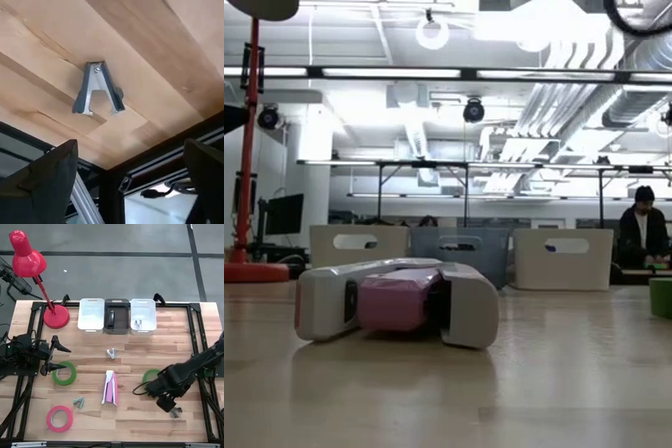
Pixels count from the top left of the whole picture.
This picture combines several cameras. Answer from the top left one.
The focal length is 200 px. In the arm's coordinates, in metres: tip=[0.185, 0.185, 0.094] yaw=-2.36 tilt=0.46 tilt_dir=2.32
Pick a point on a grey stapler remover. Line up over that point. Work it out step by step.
Grey stapler remover: at (96, 81)
Going straight down, the gripper lands at: (128, 44)
Offset right in the picture: about -0.032 m
Offset up in the picture: about -0.038 m
Picture right, in the arm's axes = (cos(yaw), sin(yaw)) = (cos(-2.36), sin(-2.36)) = (-0.710, -0.704)
Picture up, in the arm's axes = (-sin(yaw), cos(yaw)) = (0.704, -0.710)
Move = offset right * picture right + offset up * picture up = -0.032 * (-0.710, -0.704) + (-0.038) * (0.704, -0.710) = (-0.004, 0.050) m
Target = tip + move = (0.185, 0.185) + (-0.004, 0.050) = (0.181, 0.235) m
Distance to move = sqrt((-0.004)^2 + 0.050^2) = 0.050 m
Already lined up (within 0.02 m)? 0.050 >= 0.02, so no
